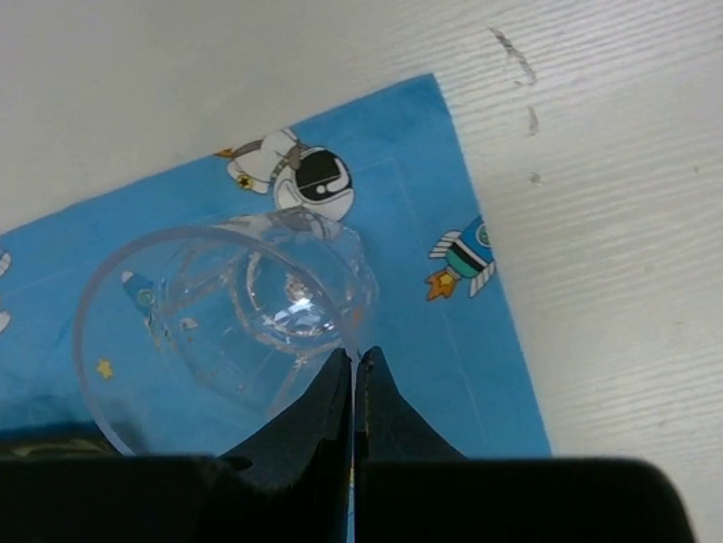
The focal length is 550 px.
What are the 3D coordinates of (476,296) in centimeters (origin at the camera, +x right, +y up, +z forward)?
(5.1, -1.1, 23.8)

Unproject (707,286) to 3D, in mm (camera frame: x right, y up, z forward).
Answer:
(144, -6, 220)

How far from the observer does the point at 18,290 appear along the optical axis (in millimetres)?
283

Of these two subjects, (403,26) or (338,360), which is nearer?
(338,360)

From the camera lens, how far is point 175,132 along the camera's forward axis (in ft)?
0.82

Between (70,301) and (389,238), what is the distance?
0.548ft

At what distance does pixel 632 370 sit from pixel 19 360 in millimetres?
308

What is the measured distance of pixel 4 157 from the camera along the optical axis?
270mm

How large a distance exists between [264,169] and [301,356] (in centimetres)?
8.5

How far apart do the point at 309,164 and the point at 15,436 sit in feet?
0.71

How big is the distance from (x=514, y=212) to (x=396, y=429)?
16.1 cm

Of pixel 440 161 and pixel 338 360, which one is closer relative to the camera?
pixel 338 360

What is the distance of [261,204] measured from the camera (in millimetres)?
249

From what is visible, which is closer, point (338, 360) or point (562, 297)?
point (338, 360)

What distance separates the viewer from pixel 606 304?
22.9 cm

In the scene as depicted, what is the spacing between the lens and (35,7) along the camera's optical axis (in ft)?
0.83

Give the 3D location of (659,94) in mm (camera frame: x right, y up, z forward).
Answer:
(117, 69, 210)

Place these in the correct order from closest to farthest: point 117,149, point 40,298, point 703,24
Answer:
1. point 703,24
2. point 117,149
3. point 40,298

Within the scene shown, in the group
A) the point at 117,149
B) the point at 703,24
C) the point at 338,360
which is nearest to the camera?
the point at 338,360

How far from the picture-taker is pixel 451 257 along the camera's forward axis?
237 mm

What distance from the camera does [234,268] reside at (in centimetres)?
24.4

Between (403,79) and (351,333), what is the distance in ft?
0.36

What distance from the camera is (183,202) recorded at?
10.08 inches
